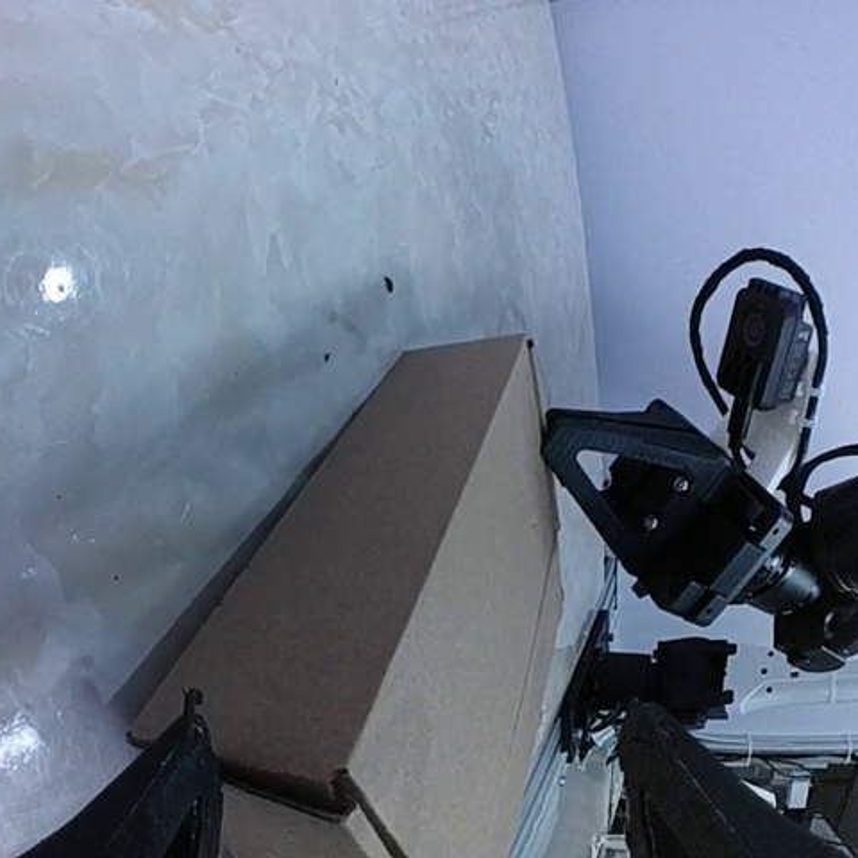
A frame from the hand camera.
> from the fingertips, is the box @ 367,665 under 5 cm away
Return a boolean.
true
